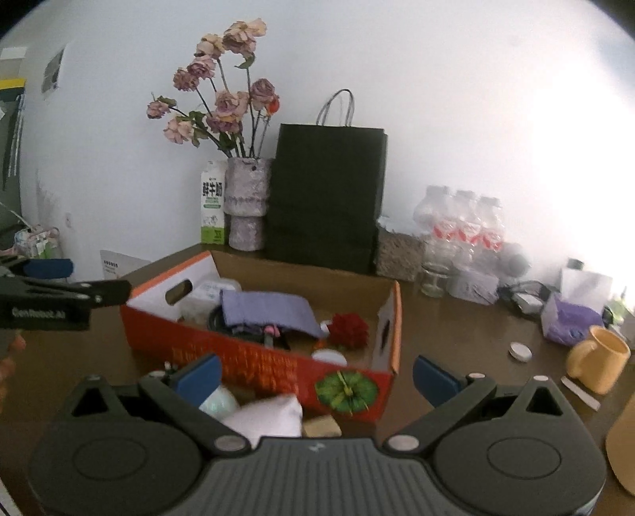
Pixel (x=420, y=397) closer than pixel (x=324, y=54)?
yes

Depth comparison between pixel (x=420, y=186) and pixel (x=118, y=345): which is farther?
pixel (x=420, y=186)

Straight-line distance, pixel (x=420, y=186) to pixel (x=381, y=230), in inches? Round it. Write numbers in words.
seven inches

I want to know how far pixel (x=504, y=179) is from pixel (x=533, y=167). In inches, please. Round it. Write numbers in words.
four inches

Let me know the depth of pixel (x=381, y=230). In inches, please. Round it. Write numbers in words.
twenty-five inches

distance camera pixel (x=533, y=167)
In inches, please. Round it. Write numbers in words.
twenty-one inches

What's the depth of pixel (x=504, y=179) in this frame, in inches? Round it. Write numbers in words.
twenty-three inches

